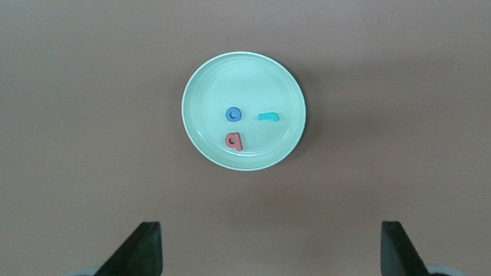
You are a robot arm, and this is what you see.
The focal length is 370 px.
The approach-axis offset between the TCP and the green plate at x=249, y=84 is 17.4 inches.
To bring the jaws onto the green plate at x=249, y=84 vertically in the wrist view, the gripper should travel 1.2 inches up.
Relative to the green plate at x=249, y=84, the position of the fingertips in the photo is lower.
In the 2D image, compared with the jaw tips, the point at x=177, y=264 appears lower.
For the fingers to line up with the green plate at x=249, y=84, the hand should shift 2.6 inches to the left.
